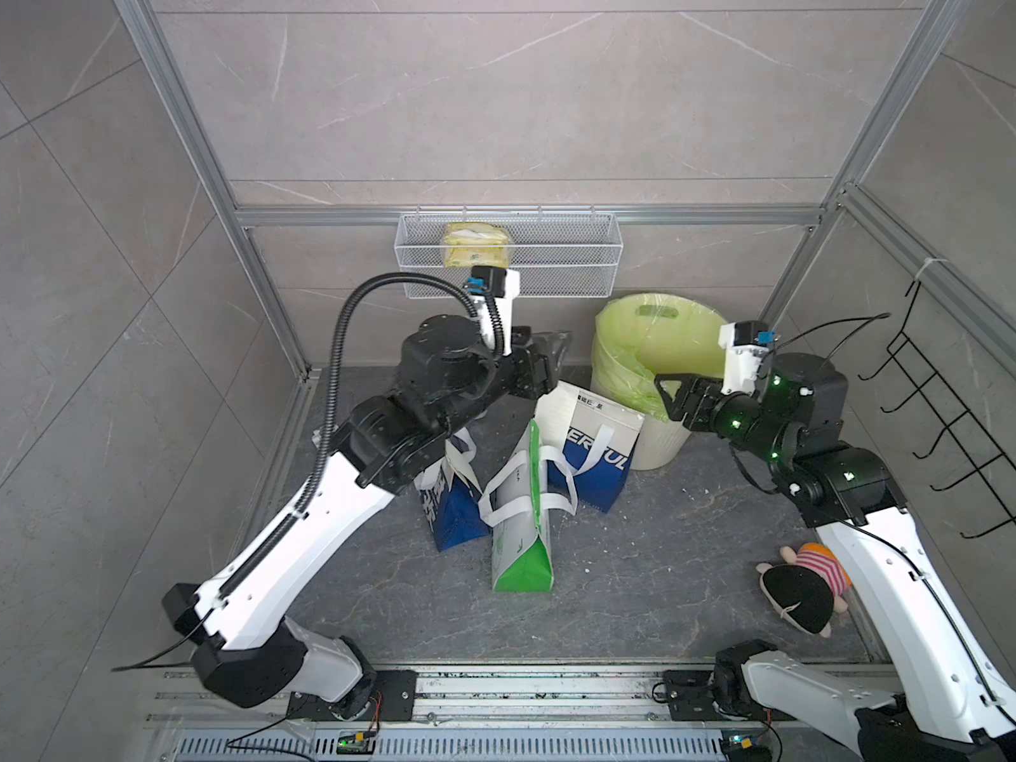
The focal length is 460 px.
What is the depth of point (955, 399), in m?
0.688
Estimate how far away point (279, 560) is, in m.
0.398
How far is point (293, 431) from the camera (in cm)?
112.7
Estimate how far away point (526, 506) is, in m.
0.706
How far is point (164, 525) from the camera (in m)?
0.770
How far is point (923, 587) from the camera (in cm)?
40.1
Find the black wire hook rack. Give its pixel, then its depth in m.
(980, 451), 0.664 m
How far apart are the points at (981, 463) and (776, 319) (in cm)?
55.9
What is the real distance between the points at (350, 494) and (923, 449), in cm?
85.5
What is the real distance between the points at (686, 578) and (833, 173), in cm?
82.6
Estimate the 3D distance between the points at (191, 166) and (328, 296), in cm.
35.1
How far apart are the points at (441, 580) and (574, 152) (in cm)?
83.7
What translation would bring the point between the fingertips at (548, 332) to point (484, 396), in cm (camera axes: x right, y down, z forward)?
-7.8, 8.3, -10.5
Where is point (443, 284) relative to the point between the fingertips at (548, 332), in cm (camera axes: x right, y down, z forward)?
-11.8, -2.8, -12.6
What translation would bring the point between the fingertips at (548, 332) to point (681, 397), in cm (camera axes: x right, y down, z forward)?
16.8, 8.3, 0.3
